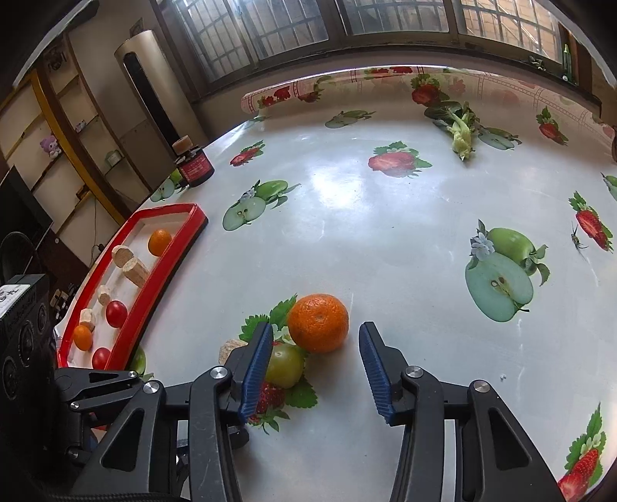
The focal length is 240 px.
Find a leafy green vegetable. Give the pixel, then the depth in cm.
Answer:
(461, 129), 22.0 cm

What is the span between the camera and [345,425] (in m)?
0.11

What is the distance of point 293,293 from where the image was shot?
0.18 meters

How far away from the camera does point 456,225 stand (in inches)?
6.83

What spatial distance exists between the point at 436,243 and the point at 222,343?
18.6cm

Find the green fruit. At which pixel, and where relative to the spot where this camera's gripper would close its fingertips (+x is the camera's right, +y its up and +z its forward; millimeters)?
(285, 365), offset (-17, -20, -3)

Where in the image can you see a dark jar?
(196,164)

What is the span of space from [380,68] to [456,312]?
0.42 m

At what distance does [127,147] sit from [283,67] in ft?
4.65

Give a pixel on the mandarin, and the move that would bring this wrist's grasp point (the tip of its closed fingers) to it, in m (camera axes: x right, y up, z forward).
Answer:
(318, 323), offset (0.001, 0.005, -0.001)

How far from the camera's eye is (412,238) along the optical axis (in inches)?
7.05

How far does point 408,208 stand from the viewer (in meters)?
0.20

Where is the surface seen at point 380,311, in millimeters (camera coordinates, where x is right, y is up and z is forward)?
(44, -30, 152)

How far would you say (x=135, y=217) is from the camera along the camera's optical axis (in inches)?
13.19

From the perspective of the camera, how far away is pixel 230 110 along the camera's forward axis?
1484 mm

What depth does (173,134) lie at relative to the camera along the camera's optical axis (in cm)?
141.7

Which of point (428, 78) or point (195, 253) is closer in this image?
point (195, 253)

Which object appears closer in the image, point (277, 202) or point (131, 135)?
point (277, 202)

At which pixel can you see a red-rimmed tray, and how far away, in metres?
(162, 270), 0.218 metres

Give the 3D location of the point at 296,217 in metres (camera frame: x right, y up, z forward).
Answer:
(-0.018, 0.048, 0.232)

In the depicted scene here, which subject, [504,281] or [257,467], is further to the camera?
[504,281]

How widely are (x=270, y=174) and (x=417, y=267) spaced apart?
0.776 feet
